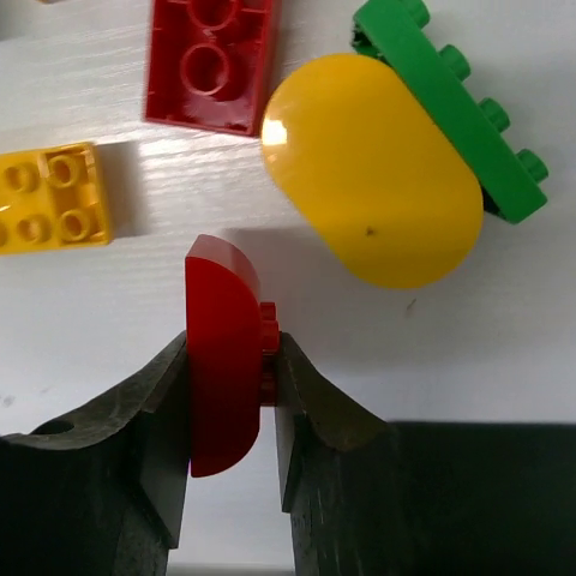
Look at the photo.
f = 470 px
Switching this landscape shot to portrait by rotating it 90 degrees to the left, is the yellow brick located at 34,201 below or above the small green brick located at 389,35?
below

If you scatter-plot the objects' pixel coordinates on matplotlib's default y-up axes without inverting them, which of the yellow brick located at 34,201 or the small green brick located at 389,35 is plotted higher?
the yellow brick

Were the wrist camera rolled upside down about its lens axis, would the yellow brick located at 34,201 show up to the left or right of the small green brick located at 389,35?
right

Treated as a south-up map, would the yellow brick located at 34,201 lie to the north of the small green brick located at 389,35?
yes

